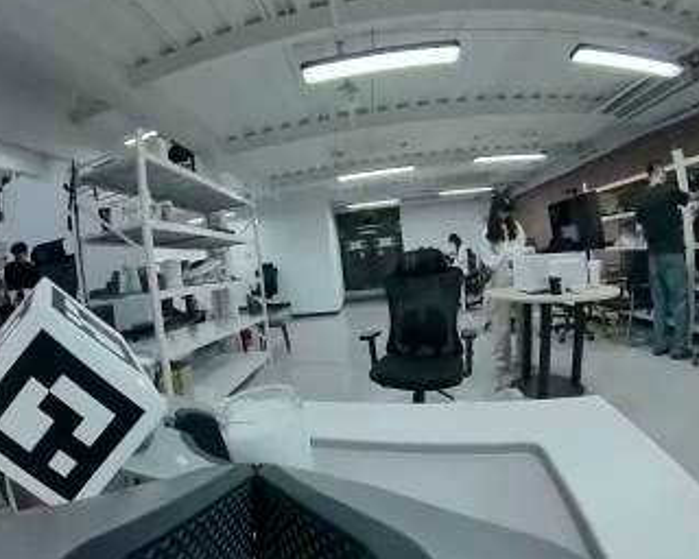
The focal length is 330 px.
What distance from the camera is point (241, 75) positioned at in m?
2.092

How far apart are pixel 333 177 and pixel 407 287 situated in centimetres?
282.4

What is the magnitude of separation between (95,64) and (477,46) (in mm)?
2445

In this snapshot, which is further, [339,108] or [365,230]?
[365,230]

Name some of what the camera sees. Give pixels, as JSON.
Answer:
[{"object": "cup", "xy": [258, 426]}]

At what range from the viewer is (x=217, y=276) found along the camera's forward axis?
7.179 feet

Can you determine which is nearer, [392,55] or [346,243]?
[392,55]

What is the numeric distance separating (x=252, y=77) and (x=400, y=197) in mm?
2778

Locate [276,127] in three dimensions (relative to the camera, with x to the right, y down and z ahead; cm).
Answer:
(-66.3, -150.8, 309.3)

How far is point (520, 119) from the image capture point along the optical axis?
350.2cm

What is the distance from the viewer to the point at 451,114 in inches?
119.36

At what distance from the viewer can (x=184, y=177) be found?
1679 mm

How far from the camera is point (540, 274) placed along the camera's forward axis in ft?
5.689

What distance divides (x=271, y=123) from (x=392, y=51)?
5.329ft

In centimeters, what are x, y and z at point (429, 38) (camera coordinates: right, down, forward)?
(57.7, -155.2, 197.5)

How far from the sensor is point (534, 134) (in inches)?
157.17

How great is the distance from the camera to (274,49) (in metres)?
1.883

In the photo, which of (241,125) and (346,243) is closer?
(241,125)
